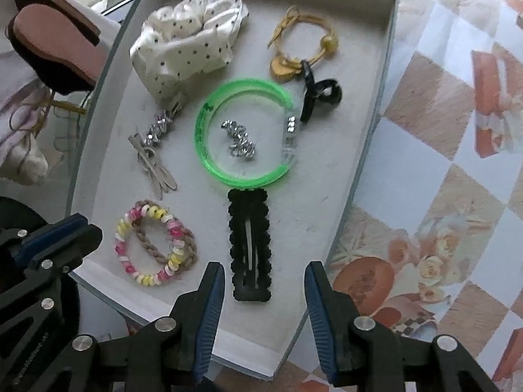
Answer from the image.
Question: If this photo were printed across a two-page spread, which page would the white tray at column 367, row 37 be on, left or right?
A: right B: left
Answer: A

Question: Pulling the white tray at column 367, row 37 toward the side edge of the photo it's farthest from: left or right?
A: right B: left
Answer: B

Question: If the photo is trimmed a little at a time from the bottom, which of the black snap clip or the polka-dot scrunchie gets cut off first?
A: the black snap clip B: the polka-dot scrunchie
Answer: A

